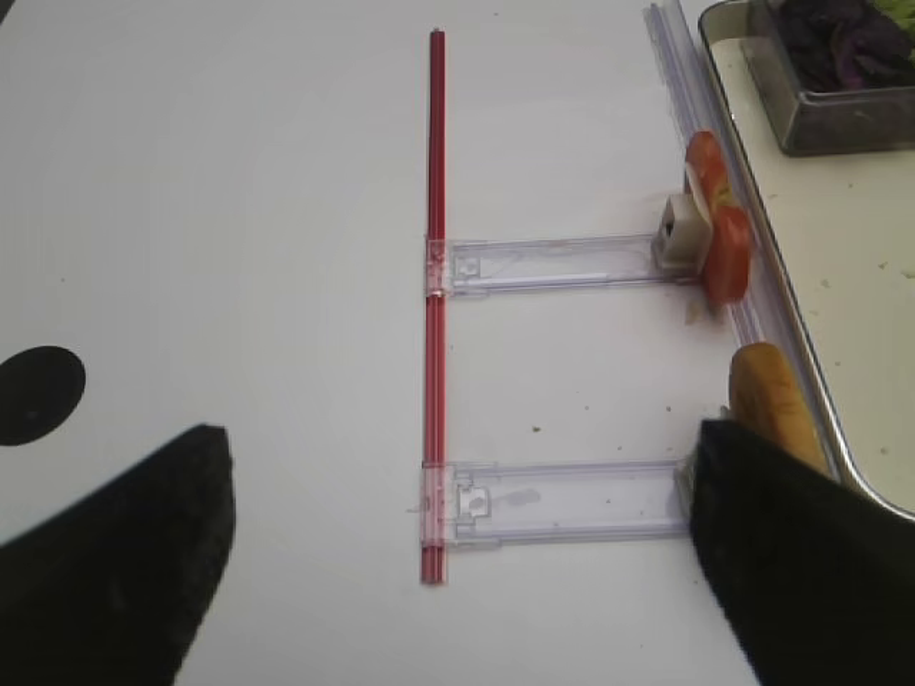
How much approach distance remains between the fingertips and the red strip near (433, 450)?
Approx. 18.4 cm
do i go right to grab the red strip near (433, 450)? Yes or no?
No
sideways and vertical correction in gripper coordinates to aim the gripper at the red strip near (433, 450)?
Left 1.1 cm, then down 11.4 cm
